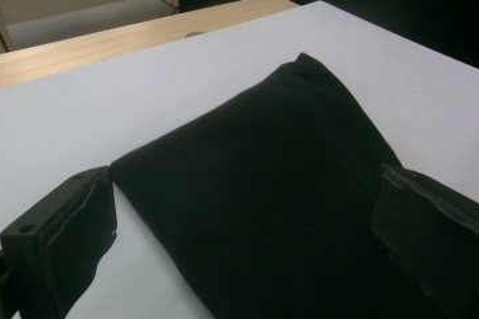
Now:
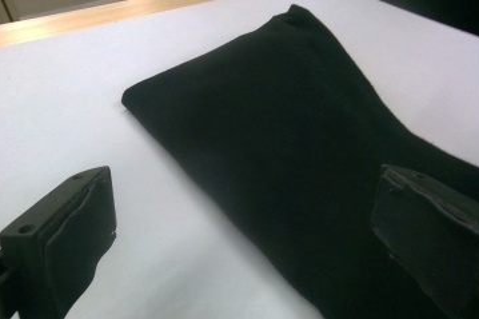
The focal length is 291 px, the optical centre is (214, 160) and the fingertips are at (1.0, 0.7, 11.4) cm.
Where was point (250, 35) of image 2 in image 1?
[256, 89]
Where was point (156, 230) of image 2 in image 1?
out of view
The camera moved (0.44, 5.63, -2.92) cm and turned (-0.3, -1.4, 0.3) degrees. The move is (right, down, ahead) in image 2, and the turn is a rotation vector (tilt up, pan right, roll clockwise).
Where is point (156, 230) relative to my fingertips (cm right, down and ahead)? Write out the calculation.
Match in image 1: out of view, so can't triangulate
Estimated depth ≈ 16.9 cm
Right of the camera = (x - centre x) * depth / focal length = (156 - 214) * 16.9 / 291 = -3.4 cm
Down from the camera = (y - centre y) * depth / focal length = (230 - 160) * 16.9 / 291 = 4.1 cm
Offset = (right, down, depth) - fingertips = (-3.4, 4.1, 16.9) - (1.0, 0.7, 11.4) = (-4.4, 3.4, 5.5) cm
Between the fingers? no
